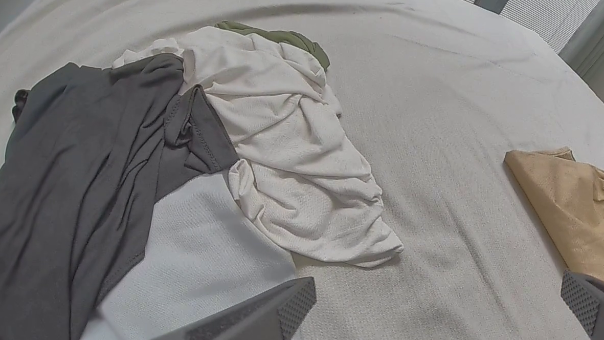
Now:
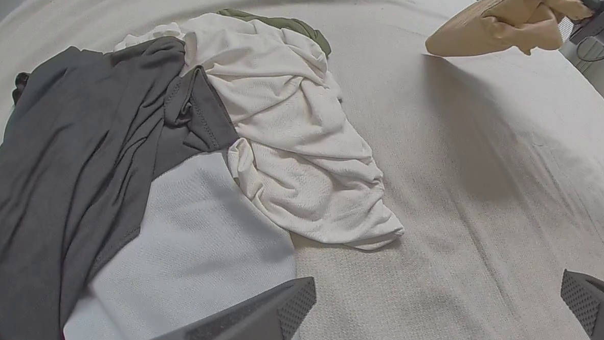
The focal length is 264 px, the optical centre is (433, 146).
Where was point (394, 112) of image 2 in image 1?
[393, 126]
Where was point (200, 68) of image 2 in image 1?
[199, 87]
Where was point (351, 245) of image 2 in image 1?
[351, 263]
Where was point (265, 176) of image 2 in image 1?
[266, 197]
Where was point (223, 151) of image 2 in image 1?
[224, 173]
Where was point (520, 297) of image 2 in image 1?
[518, 310]
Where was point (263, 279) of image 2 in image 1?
hidden
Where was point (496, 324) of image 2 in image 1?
[494, 338]
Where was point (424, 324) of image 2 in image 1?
[423, 339]
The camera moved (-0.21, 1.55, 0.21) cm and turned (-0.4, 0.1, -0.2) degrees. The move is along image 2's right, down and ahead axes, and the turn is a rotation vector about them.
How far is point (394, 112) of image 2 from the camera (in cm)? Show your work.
Match in image 1: (393, 126)
Lens distortion: small
Corrected for the turn = (393, 126) rotated by (0.4, -0.1, 0.2) degrees = (393, 124)
Parallax in y = 124 - 112 = 12 px
Pixels from centre = 124 - 146 = -22 px
Depth = (focal length · move down - pixels from centre · move ahead) / parallax = (264 · 1.55 - (-22) · 0.21) / 12 = (409.2 - (-4.62)) / 12 = 413.82 / 12 = 34.5 cm
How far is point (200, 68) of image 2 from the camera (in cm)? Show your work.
Match in image 1: (199, 87)
Lens distortion: too large to triangulate
Depth ≈ 19.0 cm
